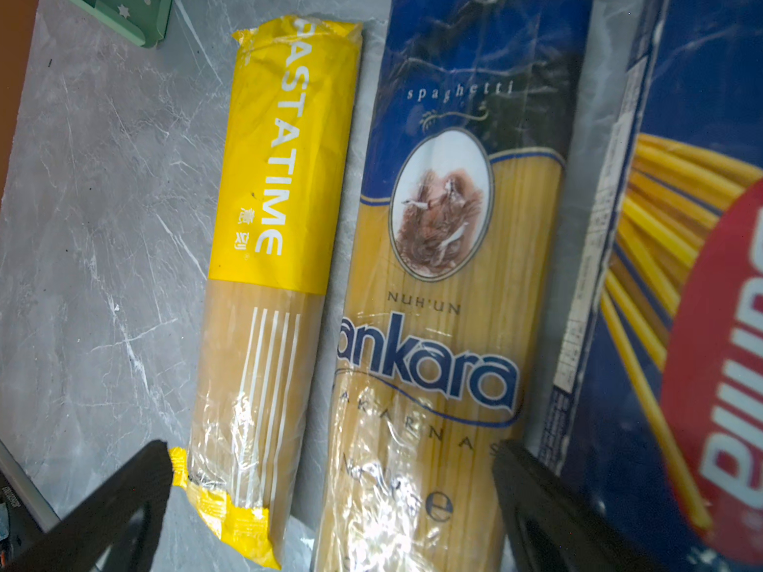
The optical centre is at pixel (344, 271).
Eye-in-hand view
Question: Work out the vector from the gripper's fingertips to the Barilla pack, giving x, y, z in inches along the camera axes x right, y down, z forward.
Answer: (3.3, -0.7, -0.6)

